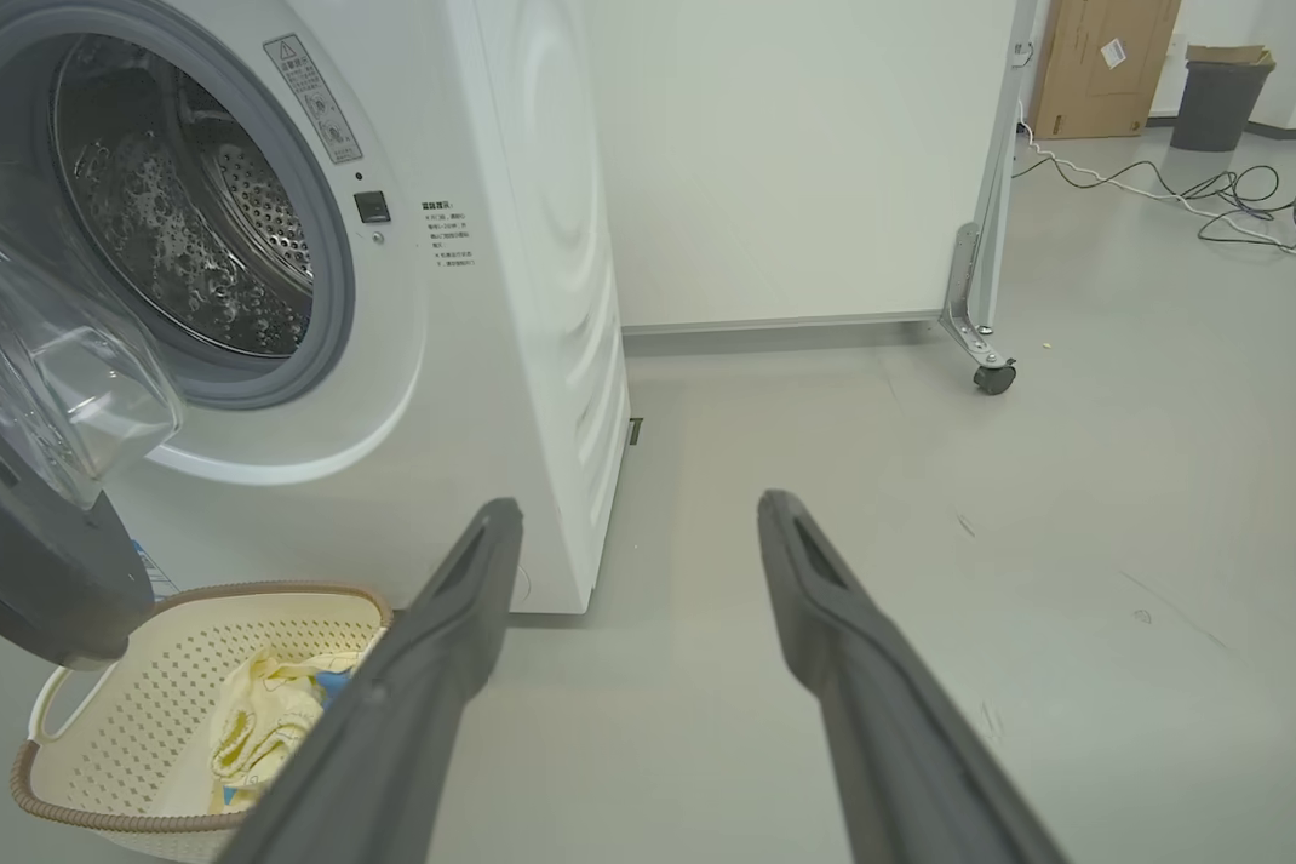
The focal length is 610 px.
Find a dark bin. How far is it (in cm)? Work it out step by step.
Location: (1221, 92)
Edges: (1184, 90), (1254, 105)
Apparent span = sqrt((1254 - 1184)^2 + (105 - 90)^2) = 72 px
True span: about 23.2 cm
Distance = focal length * true span / apparent span = 610 * 23.2 / 72 = 196.6 cm
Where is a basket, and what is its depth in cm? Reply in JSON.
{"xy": [113, 777], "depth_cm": 52.0}
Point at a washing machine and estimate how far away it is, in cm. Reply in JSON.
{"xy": [317, 159], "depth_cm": 41.4}
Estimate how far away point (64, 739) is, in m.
0.488
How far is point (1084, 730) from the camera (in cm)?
53.3
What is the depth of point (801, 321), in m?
1.114
